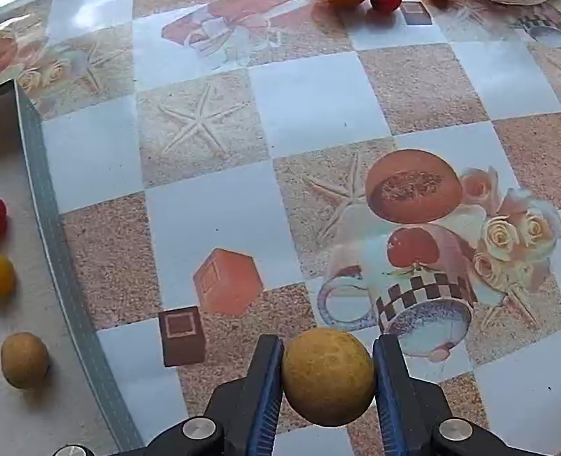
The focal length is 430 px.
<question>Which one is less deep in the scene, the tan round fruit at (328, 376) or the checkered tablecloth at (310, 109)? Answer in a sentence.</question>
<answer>Between the tan round fruit at (328, 376) and the checkered tablecloth at (310, 109), the lens is nearest to the tan round fruit.</answer>
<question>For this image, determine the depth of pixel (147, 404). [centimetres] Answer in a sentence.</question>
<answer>From the lens, pixel (147, 404) is about 17.6 cm away.</answer>
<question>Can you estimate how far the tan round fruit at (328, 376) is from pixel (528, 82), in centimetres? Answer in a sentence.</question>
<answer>Between pixel (528, 82) and the tan round fruit at (328, 376), the distance is 24.8 cm.</answer>
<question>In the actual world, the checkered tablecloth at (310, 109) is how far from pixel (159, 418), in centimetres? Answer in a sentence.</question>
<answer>The estimated distance from pixel (159, 418) to the checkered tablecloth at (310, 109) is 17.3 cm.</answer>
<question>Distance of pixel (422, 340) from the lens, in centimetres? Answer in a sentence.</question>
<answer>The depth of pixel (422, 340) is 18.8 cm.</answer>
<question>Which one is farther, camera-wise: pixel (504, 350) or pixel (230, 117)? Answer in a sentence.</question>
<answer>Measured from the camera, the farther of pixel (504, 350) and pixel (230, 117) is pixel (230, 117).</answer>
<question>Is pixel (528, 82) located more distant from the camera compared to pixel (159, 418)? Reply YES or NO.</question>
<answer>YES</answer>
